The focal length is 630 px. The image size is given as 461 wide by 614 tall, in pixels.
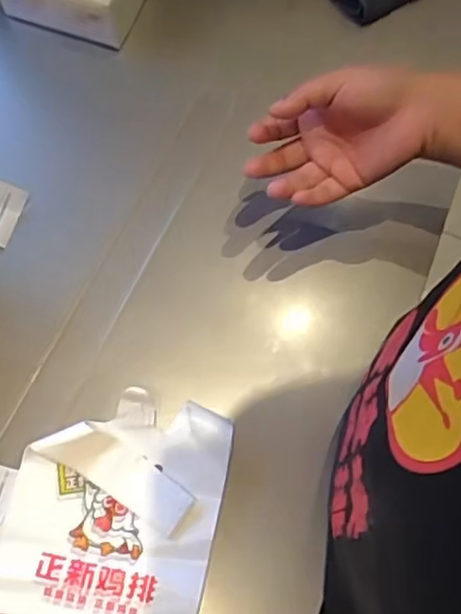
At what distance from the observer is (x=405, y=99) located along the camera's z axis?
1.401 ft

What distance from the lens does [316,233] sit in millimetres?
556

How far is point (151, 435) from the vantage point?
1.552ft

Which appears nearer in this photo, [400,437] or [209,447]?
[400,437]

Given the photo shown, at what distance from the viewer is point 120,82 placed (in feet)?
2.079

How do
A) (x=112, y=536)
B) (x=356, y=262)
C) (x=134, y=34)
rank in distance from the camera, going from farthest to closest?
(x=134, y=34) → (x=356, y=262) → (x=112, y=536)

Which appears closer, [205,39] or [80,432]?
[80,432]

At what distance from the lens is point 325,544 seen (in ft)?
1.506

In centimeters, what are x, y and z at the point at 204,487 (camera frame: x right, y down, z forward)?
(-1.9, 13.1, 46.0)

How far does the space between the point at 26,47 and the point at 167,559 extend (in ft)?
1.629

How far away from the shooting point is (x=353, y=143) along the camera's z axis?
0.459 meters

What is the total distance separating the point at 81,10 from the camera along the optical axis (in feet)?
1.870

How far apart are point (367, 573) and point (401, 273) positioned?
0.901 ft

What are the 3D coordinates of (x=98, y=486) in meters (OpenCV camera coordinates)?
(-0.097, 0.133, 0.469)

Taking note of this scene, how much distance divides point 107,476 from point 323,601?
17.8 centimetres

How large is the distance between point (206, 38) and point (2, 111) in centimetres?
23.8

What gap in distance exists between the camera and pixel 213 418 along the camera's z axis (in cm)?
46.9

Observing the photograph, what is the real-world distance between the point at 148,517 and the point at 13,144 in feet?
1.516

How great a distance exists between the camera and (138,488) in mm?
469

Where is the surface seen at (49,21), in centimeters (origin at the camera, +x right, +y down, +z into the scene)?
(-17.0, -26.9, 59.3)

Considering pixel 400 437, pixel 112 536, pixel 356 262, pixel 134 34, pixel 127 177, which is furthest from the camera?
pixel 127 177

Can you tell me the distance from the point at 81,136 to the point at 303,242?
0.303 m

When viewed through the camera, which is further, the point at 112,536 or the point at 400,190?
the point at 400,190
